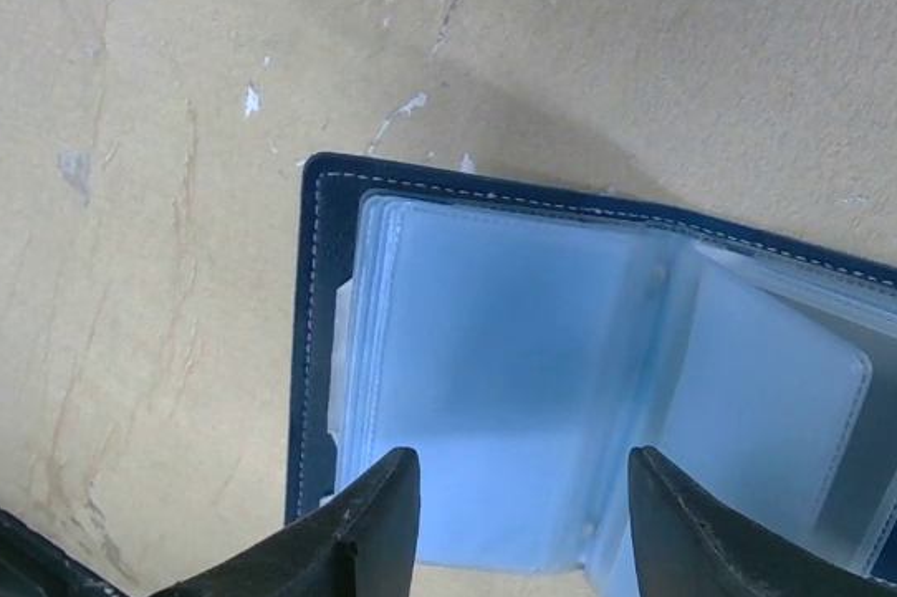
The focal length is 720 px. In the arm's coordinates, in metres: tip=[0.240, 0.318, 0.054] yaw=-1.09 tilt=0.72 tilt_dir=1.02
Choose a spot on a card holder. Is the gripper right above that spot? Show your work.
Card holder: pixel (543, 326)
Going straight down, the gripper lands at: (568, 421)
Offset right in the image ≈ -0.004 m
Offset up in the image ≈ 0.025 m
Image right, in the arm's axes = (cos(yaw), sin(yaw)) = (cos(-1.09), sin(-1.09)) = (0.462, -0.887)
Image up, in the arm's axes = (-sin(yaw), cos(yaw)) = (0.887, 0.462)
Move = offset right · image right + offset up · image up = -0.004 · (0.462, -0.887) + 0.025 · (0.887, 0.462) = (0.020, 0.015) m
New position = tip + move = (0.240, 0.318) + (0.020, 0.015) = (0.260, 0.333) m
Distance to move = √(0.020² + 0.015²) = 0.025 m
Lined up (within 0.02 m)? 0.025 ≥ 0.02, so no
